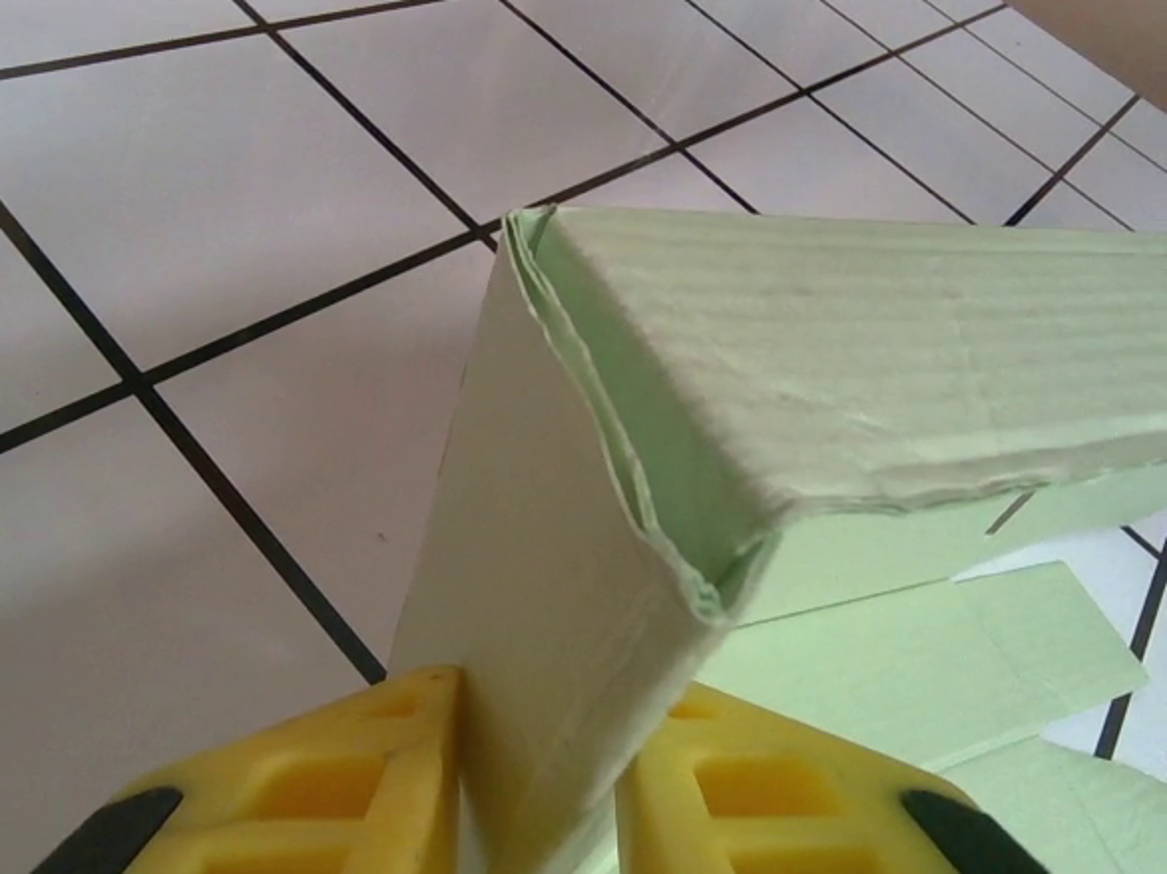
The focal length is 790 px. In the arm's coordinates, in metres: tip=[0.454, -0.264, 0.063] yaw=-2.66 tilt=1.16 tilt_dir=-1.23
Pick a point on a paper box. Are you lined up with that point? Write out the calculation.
Paper box: at (731, 421)
Spot straight below the gripper: (537, 707)
Offset right in the image ~ -0.004 m
Offset up in the image ~ 0.002 m
Image right, in the arm's axes = (cos(yaw), sin(yaw)) = (cos(-2.66), sin(-2.66)) = (-0.886, -0.463)
Image up, in the arm's axes = (-sin(yaw), cos(yaw)) = (0.463, -0.886)
Move = offset right * image right + offset up * image up = -0.004 * (-0.886, -0.463) + 0.002 * (0.463, -0.886) = (0.004, 0.000) m
Goal = tip + move = (0.454, -0.264) + (0.004, 0.000) = (0.458, -0.264) m
Distance to move = sqrt(0.004**2 + 0.000**2) = 0.004 m
Lined up (within 0.02 m)? 0.004 < 0.02, so yes
